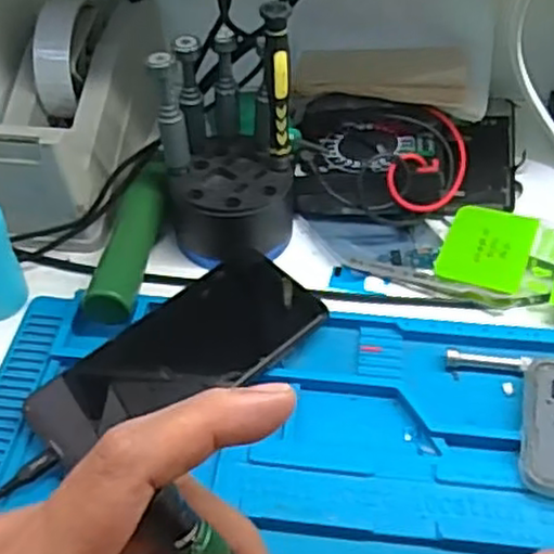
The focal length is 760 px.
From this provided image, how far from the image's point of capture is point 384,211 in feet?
1.629

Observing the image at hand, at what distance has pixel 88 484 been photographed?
20.3 centimetres

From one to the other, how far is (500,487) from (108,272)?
0.248 m

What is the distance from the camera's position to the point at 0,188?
0.486 metres

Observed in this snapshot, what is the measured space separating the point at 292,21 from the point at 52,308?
0.280m

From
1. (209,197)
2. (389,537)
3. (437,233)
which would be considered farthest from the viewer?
(437,233)

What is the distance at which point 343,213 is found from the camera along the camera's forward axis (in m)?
0.518

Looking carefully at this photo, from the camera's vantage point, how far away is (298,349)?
1.468 ft

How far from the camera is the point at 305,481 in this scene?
15.29 inches

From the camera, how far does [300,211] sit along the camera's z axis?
1.738ft

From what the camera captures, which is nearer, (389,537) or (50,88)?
(389,537)

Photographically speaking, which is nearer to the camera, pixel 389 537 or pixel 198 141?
pixel 389 537

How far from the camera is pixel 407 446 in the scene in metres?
0.405

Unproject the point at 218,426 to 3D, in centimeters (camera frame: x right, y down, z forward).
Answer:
(-1.6, 4.2, 21.7)

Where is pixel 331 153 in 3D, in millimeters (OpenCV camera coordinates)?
(37, -85, 519)

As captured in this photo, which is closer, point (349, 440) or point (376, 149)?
point (349, 440)

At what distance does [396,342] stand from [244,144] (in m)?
0.165

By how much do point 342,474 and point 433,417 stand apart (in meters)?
0.060

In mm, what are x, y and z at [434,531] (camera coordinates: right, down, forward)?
(75, 121, 367)

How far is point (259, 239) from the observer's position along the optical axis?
48.4cm

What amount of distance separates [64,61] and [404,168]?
23.5 centimetres

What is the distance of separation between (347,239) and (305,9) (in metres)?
0.187

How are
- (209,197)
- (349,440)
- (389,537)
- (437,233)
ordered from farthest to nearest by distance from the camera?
1. (437,233)
2. (209,197)
3. (349,440)
4. (389,537)
